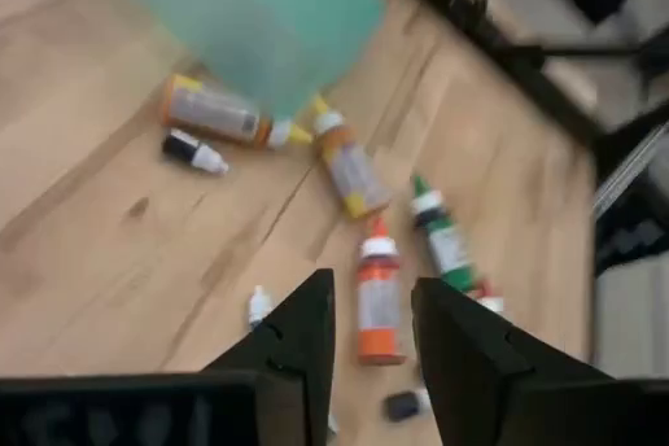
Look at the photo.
What's the distance between the gripper's fingertips and the orange dropper seen at (x=375, y=319), in centimetres? Number only.
Answer:
21.0
